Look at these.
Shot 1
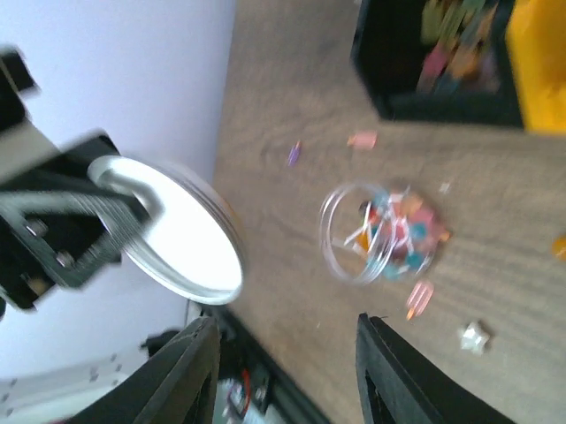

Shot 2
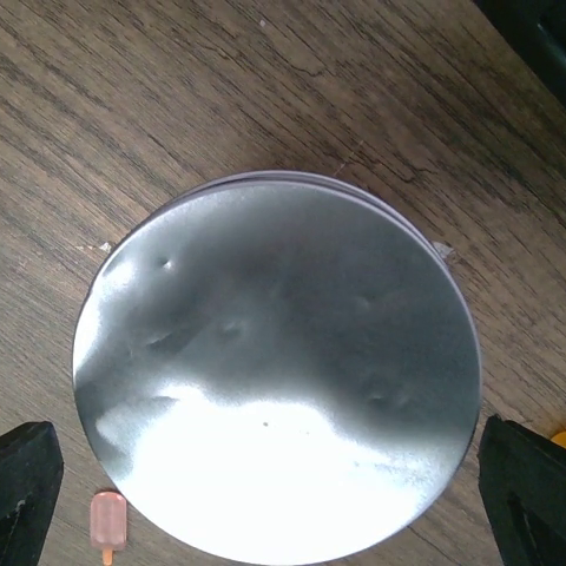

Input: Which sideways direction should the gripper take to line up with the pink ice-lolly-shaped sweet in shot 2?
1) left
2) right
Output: 1)
